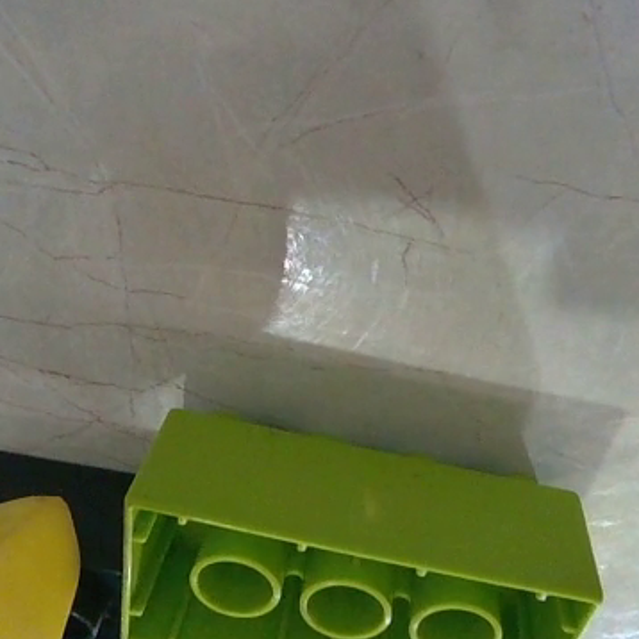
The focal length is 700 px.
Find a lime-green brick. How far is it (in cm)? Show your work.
Pixel: (365, 561)
Edge pixels: (124, 518), (592, 617)
Size in the image = sqrt((592 - 124)^2 + (617 - 518)^2) = 478 px
True size: about 6.3 cm
Distance from the camera = focal length * true size / size in the image = 700 * 6.3 / 478 = 9.2 cm
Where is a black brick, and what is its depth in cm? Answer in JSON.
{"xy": [99, 554], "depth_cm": 10.5}
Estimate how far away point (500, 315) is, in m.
0.098
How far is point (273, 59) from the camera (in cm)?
8.4
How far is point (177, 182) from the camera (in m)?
0.093
